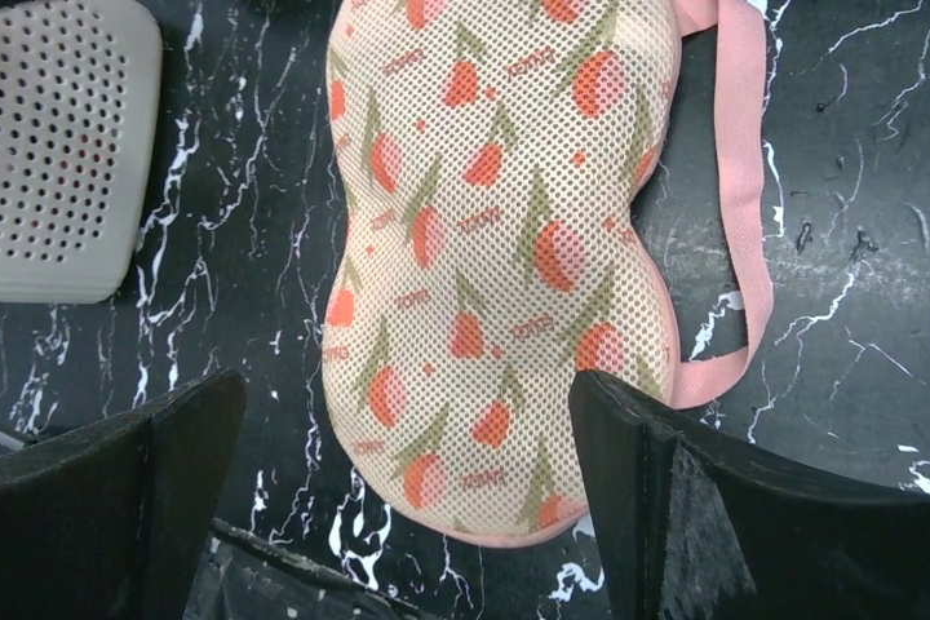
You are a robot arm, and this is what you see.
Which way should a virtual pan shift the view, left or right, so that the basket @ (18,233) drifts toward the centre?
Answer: left
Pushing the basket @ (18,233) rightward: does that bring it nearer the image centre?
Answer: yes
